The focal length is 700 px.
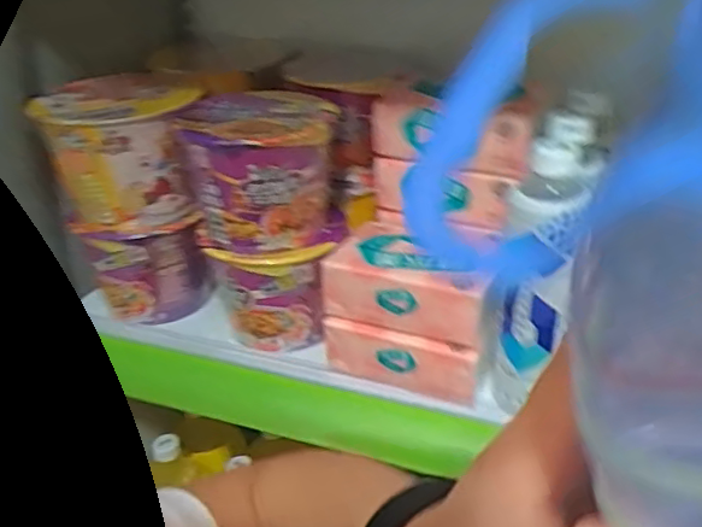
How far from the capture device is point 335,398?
591 millimetres

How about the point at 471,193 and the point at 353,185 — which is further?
the point at 353,185

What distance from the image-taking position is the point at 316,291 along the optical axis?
60.0 centimetres

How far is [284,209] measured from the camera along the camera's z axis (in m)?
0.564

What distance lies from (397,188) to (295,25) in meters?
0.376

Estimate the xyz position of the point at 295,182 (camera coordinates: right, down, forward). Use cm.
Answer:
(-4.4, -6.4, 55.3)

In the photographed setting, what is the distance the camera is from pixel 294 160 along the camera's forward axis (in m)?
0.539

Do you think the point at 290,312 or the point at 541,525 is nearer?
the point at 541,525

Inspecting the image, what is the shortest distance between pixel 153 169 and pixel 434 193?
24.4 centimetres

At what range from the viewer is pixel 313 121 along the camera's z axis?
0.567 meters

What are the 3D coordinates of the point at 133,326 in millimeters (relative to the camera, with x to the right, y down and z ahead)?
(-213, 61, 681)

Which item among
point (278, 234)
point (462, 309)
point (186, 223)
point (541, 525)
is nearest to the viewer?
point (541, 525)

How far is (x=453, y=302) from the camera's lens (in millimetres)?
523

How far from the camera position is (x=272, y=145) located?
1.732 feet

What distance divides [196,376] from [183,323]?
79 millimetres

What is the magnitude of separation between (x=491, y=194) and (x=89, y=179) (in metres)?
0.343

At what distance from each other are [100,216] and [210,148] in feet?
0.516

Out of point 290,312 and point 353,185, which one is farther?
point 353,185

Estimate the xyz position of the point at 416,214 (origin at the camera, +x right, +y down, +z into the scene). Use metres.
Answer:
(0.059, -0.044, 0.626)

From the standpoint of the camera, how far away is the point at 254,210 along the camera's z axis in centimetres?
55.7

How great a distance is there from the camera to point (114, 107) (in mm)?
609

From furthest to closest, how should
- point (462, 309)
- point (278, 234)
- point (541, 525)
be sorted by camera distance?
1. point (278, 234)
2. point (462, 309)
3. point (541, 525)

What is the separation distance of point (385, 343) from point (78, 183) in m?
0.301
